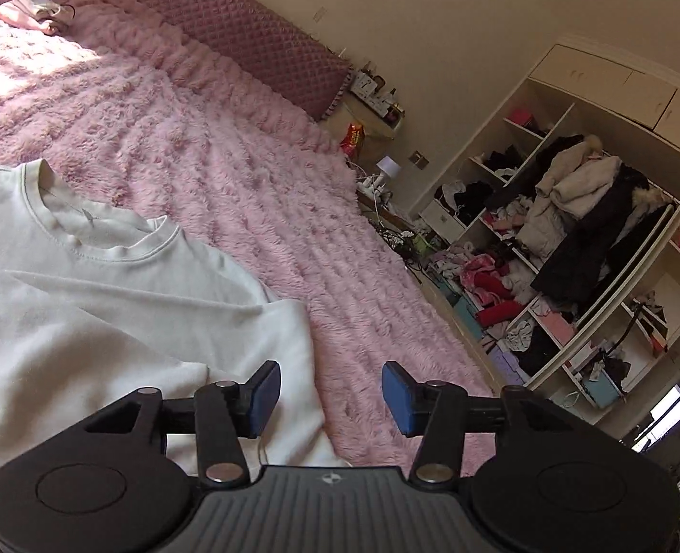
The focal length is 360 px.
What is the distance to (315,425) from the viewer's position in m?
0.283

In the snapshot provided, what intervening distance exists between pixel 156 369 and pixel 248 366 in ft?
0.300

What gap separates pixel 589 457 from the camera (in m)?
0.054

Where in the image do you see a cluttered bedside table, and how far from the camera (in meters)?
(376, 102), 2.041 meters

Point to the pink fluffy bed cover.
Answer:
(242, 179)

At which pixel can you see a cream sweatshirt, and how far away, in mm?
(89, 309), 214 mm

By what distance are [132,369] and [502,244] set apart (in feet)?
7.812

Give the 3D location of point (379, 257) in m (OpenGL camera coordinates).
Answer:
(0.101, 0.047, -0.905)

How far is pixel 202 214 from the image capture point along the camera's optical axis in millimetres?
447

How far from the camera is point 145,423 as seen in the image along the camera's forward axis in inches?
2.79

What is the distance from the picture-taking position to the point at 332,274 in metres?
0.595

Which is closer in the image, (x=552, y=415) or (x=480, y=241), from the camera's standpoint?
(x=552, y=415)

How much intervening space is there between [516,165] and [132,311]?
301.0cm

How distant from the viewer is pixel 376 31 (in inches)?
75.40

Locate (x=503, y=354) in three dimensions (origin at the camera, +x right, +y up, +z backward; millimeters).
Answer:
(962, -453, -1914)

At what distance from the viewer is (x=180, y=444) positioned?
18.7 centimetres

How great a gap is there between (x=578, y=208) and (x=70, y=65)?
244.7 cm

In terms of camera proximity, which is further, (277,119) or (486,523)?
(277,119)

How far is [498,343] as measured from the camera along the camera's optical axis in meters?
1.965

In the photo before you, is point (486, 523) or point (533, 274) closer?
point (486, 523)

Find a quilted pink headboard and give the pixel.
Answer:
(257, 35)
